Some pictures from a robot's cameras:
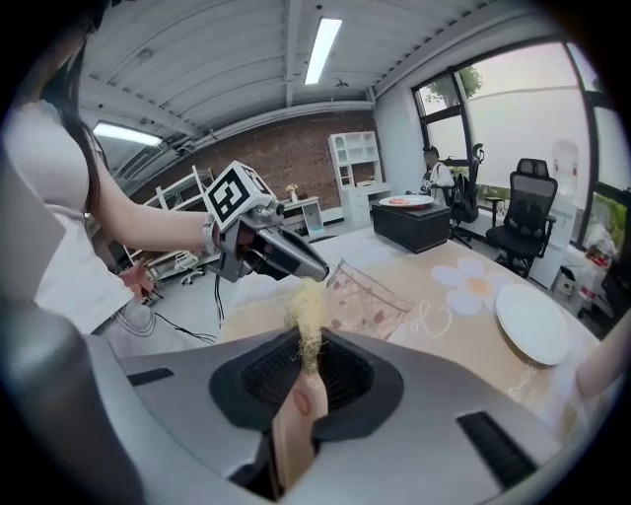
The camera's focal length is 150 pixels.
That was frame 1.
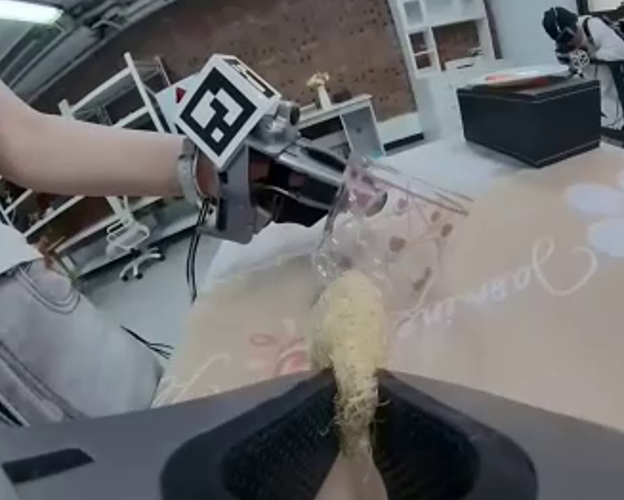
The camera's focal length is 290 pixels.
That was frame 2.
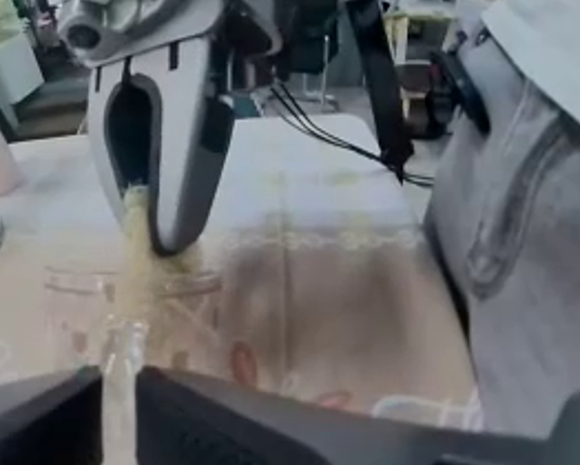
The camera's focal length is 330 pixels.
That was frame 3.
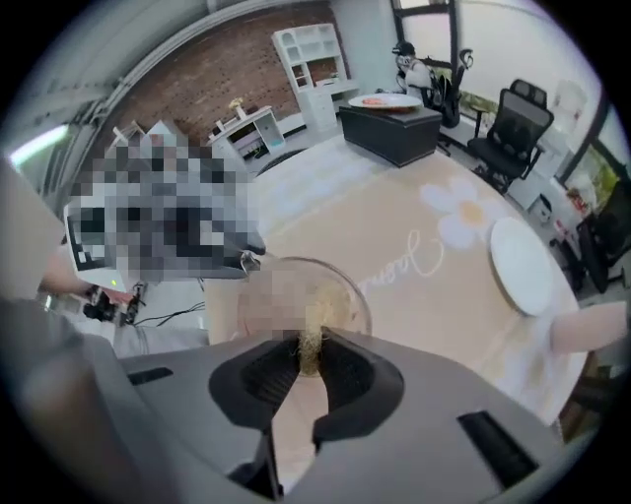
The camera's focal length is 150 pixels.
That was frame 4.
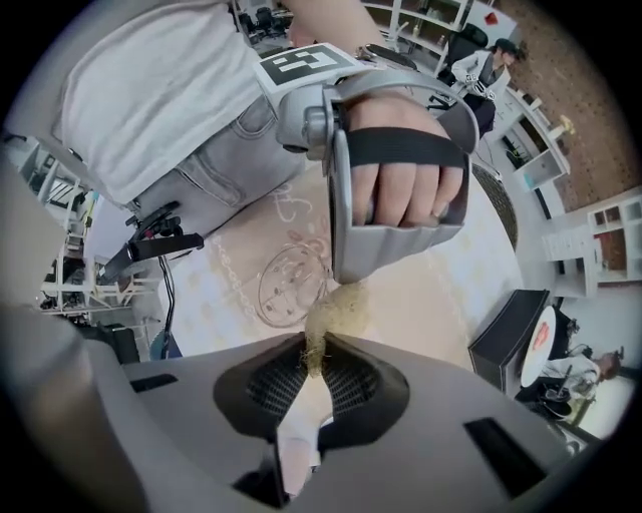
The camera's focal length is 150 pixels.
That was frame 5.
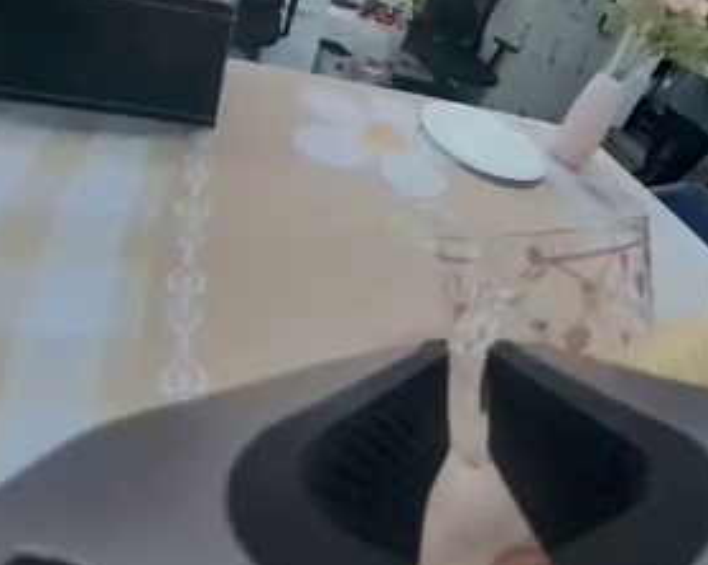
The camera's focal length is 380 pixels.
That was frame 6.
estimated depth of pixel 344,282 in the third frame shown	0.3 m
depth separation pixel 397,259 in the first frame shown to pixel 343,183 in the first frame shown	2.6 m
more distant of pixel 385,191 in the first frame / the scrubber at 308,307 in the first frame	Pixel 385,191 in the first frame
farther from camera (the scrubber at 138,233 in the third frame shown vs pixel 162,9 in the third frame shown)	The scrubber at 138,233 in the third frame shown
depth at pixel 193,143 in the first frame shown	2.0 m
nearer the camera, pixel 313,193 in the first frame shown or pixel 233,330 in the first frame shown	Pixel 233,330 in the first frame shown
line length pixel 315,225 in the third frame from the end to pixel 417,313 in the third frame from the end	0.2 m
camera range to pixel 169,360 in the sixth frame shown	0.2 m
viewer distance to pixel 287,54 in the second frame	2.6 m
